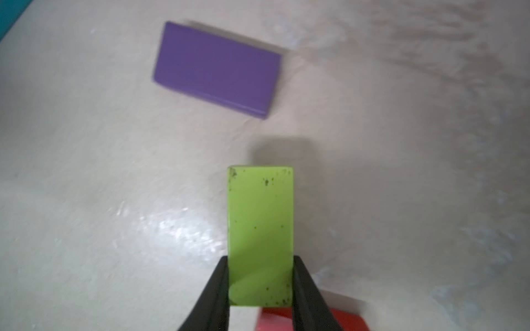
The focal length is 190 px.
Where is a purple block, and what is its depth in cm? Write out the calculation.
Pixel: (216, 68)
Edge pixels: (159, 48), (277, 85)
Size in the image = sqrt((277 - 159)^2 + (85 - 48)^2) = 124 px
Actual size ≈ 6.2 cm
Distance = focal length * actual size / size in the image = 190 * 6.2 / 124 = 9.5 cm
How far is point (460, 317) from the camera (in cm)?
10.8
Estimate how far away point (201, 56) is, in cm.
9.3
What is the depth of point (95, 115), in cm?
11.3
